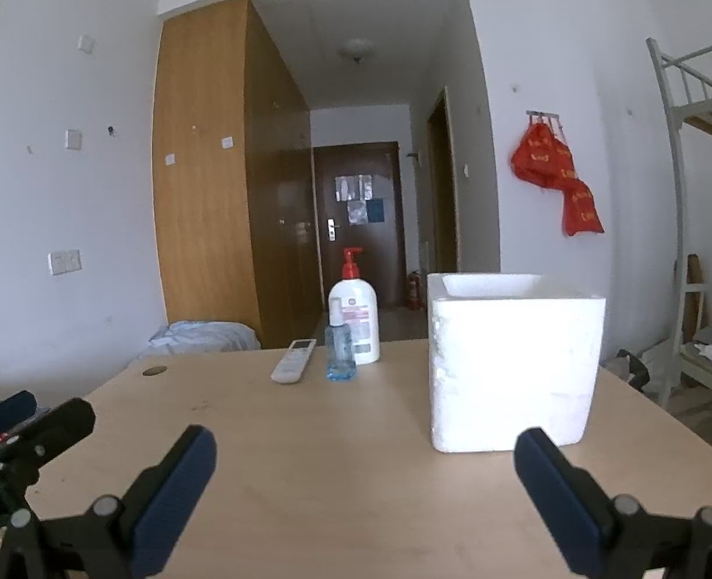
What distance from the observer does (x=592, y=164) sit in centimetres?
155.0

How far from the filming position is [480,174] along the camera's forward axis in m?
1.85

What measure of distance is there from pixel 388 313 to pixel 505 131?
268.8 cm

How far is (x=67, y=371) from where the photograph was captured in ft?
3.40

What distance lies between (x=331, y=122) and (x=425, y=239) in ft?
6.03

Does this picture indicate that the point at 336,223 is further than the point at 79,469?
Yes

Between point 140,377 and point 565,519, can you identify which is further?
point 140,377

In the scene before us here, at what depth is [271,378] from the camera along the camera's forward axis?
56.9 cm

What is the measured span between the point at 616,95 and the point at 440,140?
5.074 ft

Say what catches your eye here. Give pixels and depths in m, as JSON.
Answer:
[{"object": "white foam box", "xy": [515, 361], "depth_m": 0.299}]

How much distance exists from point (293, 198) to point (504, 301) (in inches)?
109.84

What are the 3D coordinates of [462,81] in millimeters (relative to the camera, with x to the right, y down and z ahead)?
(645, -1305, 1883)

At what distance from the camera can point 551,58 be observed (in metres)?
1.46

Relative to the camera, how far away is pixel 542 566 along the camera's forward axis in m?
0.17

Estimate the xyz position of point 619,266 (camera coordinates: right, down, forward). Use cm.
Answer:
(148.7, -17.3, 163.1)

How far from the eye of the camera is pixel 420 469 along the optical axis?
0.31 meters

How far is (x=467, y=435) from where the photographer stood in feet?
1.05

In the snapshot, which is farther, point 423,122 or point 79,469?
point 423,122
